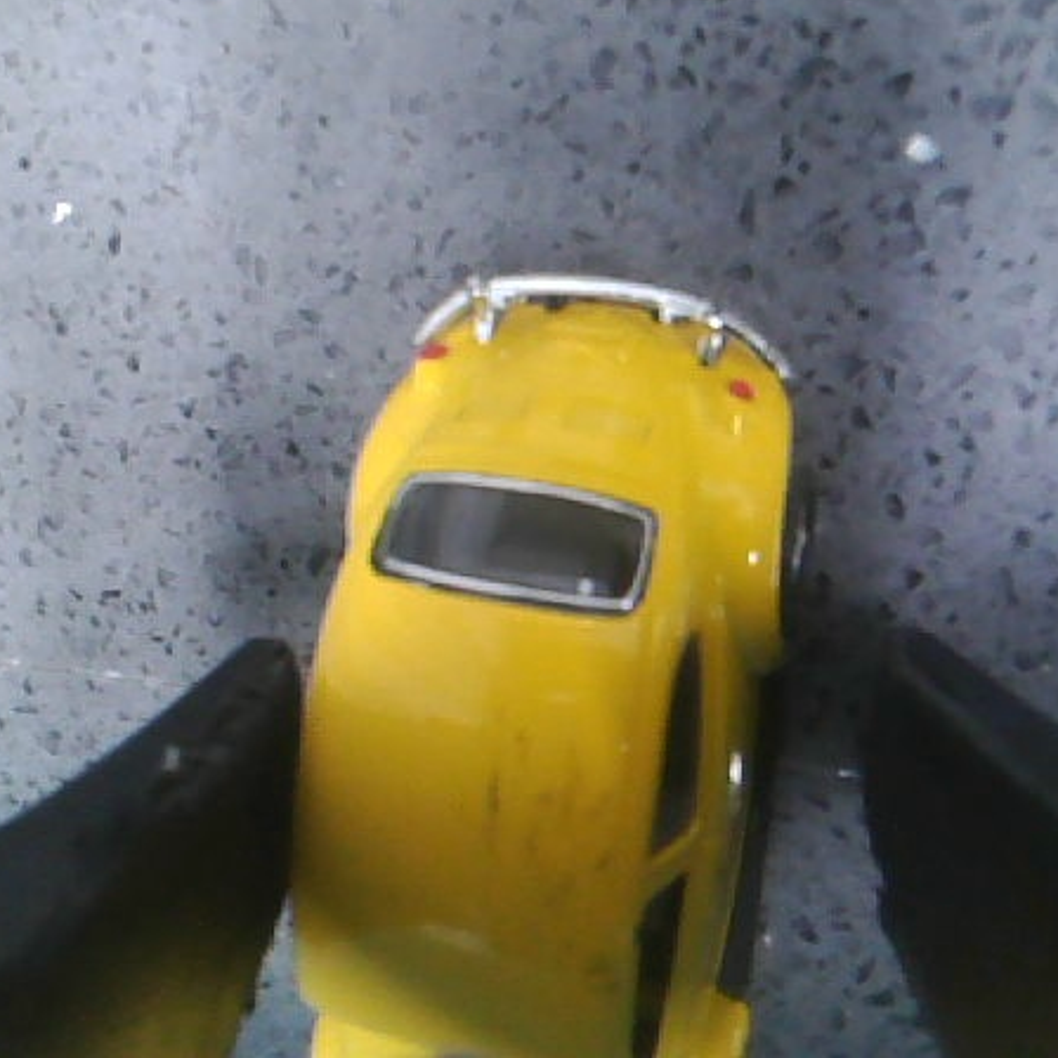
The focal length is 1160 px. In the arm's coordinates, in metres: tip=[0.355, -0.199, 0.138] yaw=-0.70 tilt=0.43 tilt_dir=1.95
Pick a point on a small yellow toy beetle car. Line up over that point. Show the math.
Small yellow toy beetle car: pixel (553, 631)
Spot straight below the gripper: (573, 775)
Gap right in the picture ~ 0.002 m
Gap up in the picture ~ 0.019 m
Picture right, in the arm's axes = (cos(yaw), sin(yaw)) = (cos(-0.70), sin(-0.70)) = (0.765, -0.644)
Picture up, in the arm's axes = (-sin(yaw), cos(yaw)) = (0.644, 0.765)
Move = gap right * picture right + gap up * picture up = 0.002 * (0.765, -0.644) + 0.019 * (0.644, 0.765) = (0.014, 0.013) m
Goal = tip + move = (0.355, -0.199) + (0.014, 0.013) = (0.369, -0.186) m
Distance to move = sqrt(0.014**2 + 0.013**2) = 0.019 m
Lined up to begin with (within 0.02 m)? 0.019 < 0.02, so yes
